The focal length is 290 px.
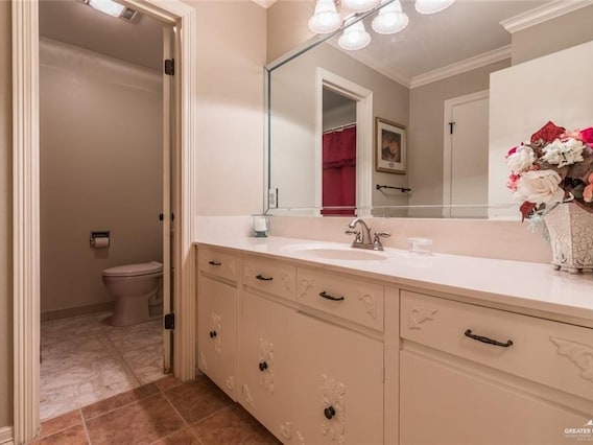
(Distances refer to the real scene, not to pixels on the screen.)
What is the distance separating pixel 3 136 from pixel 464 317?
1703 mm

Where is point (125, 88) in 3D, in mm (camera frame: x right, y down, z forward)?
(-1653, -1297, 2774)

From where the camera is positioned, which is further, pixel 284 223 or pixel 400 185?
pixel 284 223

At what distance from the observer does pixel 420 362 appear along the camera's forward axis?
717mm

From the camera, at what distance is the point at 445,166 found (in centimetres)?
125

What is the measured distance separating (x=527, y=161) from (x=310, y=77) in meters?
1.40

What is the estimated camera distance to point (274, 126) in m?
2.01

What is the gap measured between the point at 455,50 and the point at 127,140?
279 cm

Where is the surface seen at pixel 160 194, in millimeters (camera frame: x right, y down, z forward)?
(-1419, -287, 2990)

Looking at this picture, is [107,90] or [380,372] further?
[107,90]

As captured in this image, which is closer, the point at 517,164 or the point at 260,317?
the point at 517,164

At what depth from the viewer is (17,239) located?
1161 mm

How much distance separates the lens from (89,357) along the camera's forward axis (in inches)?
73.0

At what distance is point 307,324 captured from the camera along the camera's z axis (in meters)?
1.00

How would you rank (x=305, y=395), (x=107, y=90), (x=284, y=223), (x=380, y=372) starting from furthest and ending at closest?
(x=107, y=90)
(x=284, y=223)
(x=305, y=395)
(x=380, y=372)

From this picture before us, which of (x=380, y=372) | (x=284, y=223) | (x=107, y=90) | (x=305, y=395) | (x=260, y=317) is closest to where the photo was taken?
(x=380, y=372)

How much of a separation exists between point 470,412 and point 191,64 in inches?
75.0

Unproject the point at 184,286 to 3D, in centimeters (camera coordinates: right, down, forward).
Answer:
(-64, 36, 163)

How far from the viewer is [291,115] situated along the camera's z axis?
1.95 m

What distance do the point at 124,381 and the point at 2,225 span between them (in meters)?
1.02

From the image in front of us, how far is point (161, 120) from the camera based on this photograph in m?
2.99

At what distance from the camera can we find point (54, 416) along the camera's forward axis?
1.32 m

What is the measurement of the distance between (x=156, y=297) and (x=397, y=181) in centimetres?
238
